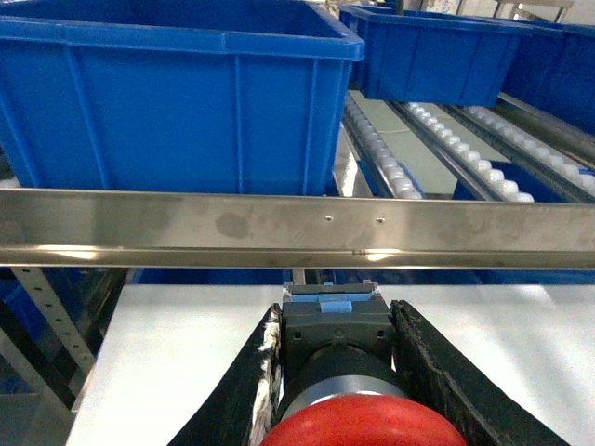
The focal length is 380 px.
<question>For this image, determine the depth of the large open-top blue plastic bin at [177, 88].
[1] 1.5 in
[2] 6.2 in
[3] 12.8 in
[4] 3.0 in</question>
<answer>[3]</answer>
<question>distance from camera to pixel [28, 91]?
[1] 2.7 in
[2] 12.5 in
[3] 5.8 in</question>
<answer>[2]</answer>
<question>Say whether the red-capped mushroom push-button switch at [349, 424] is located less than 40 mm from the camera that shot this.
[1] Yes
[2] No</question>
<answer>[2]</answer>
